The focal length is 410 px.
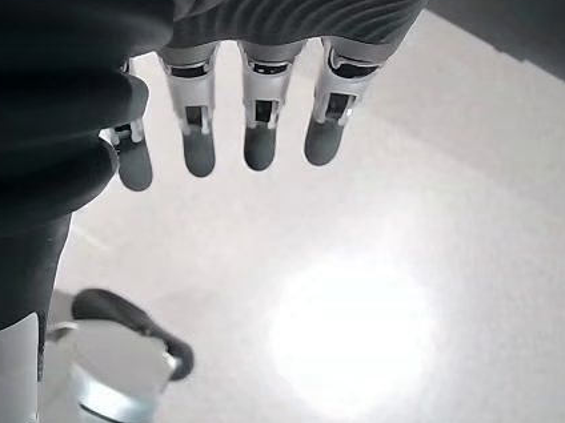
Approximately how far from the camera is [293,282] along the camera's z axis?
0.59 meters

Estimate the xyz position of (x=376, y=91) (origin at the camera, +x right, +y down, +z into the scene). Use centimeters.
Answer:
(13.6, -17.7, 63.6)

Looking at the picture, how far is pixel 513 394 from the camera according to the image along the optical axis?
640mm

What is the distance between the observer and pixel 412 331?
0.62 meters

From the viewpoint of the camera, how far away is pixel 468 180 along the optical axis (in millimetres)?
650

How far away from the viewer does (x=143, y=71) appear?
0.59 m

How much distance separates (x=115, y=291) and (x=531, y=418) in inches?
24.95

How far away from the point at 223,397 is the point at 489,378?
39.0cm

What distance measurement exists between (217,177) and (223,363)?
267 mm

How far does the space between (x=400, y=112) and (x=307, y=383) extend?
420 millimetres

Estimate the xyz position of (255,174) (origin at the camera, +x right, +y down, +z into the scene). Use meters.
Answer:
(-0.041, -0.052, 0.599)

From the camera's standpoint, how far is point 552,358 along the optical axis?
0.66 meters

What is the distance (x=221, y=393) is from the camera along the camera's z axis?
566mm

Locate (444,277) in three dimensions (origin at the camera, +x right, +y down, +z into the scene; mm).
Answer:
(234, 98, 634)

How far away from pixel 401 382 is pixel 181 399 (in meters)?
0.32

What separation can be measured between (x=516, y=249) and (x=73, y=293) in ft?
2.13

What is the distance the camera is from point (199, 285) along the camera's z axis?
57.3cm

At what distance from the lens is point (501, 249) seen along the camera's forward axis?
65.3 cm
